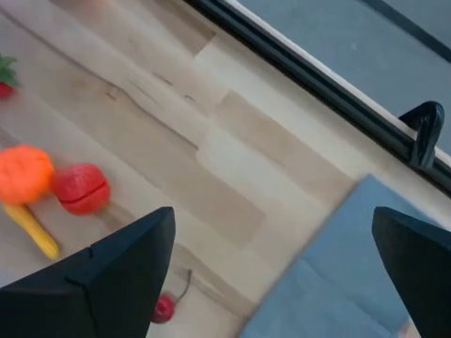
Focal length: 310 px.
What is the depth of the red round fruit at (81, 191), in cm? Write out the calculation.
Actual size: about 4.4 cm
Edges: (72, 165), (89, 213)
Size in the image = sqrt((89 - 72)^2 + (213 - 165)^2) = 51 px
Distance from the camera = focal length * actual size / size in the image = 310 * 4.4 / 51 = 26.7 cm
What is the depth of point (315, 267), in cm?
29.8
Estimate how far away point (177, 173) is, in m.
0.307
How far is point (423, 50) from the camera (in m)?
1.434
